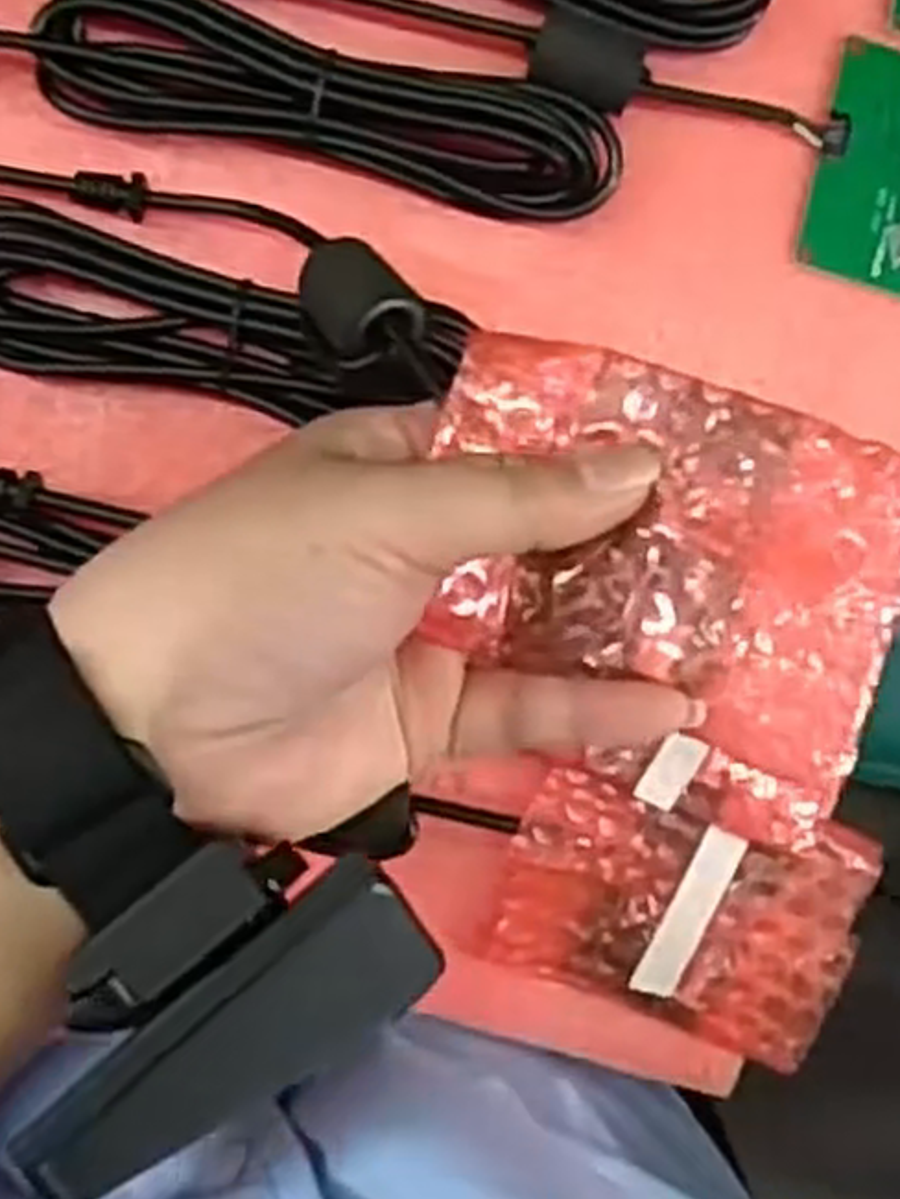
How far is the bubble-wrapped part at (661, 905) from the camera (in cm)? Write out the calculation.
Edge pixels: (516, 832), (852, 966)
True size: about 9.9 cm
Apparent size = sqrt((852 - 516)^2 + (966 - 832)^2) = 362 px
Focal length: about 1380 px
Depth = focal length * true size / apparent size = 1380 * 9.9 / 362 = 37.7 cm
